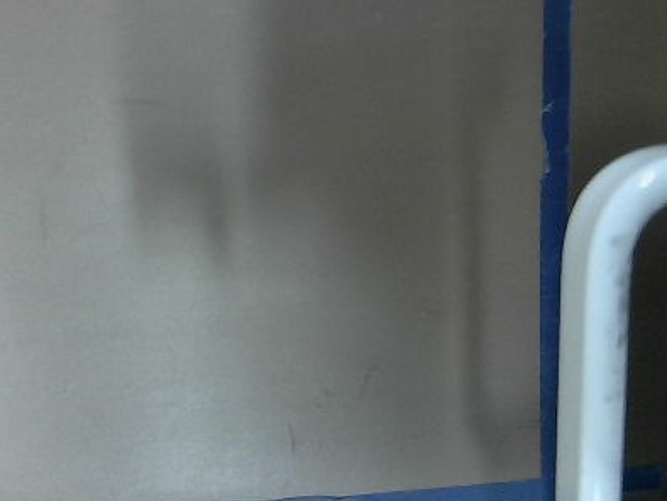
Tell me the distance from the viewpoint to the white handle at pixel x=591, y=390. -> Estimated at 17.0 cm.
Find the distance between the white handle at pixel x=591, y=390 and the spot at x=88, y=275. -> roughly 18.8 cm
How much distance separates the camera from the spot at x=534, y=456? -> It's roughly 32.3 cm from the lens.
